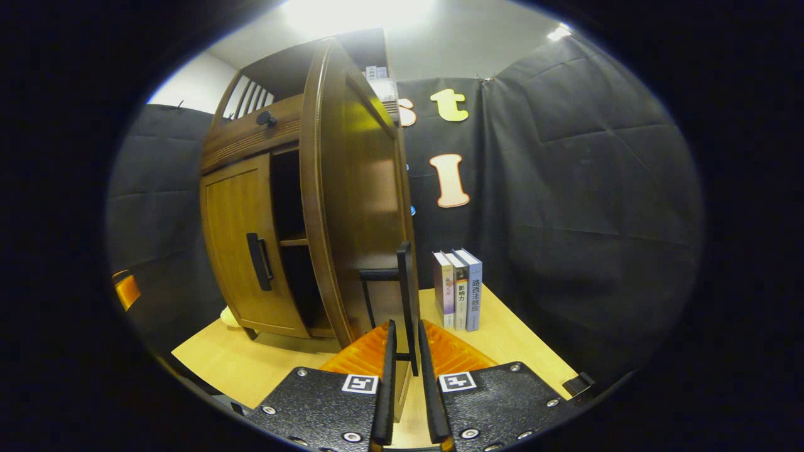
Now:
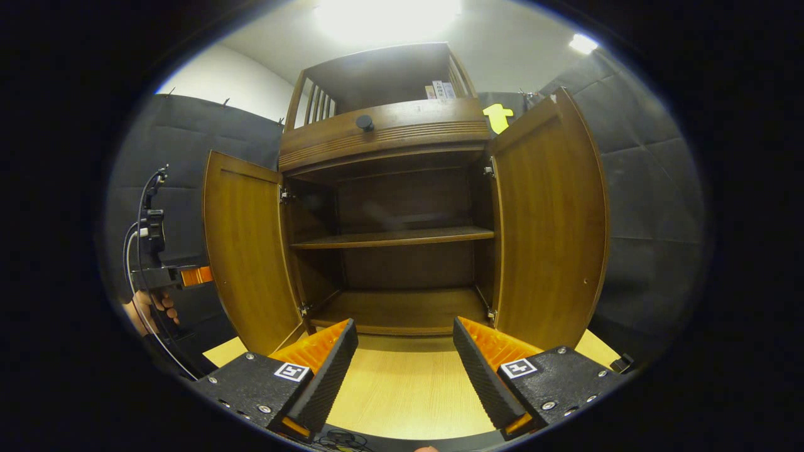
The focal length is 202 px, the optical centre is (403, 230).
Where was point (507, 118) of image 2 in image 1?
[458, 103]
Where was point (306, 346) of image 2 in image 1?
on the gripper
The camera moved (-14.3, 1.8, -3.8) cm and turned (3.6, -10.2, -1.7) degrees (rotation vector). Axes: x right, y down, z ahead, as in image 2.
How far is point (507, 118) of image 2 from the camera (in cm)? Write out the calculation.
In image 1: (458, 103)
Lens distortion: too large to triangulate
Depth ≈ 97.8 cm
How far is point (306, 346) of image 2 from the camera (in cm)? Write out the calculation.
In image 1: it moves with the camera, so can't triangulate
Depth ≈ 9.7 cm
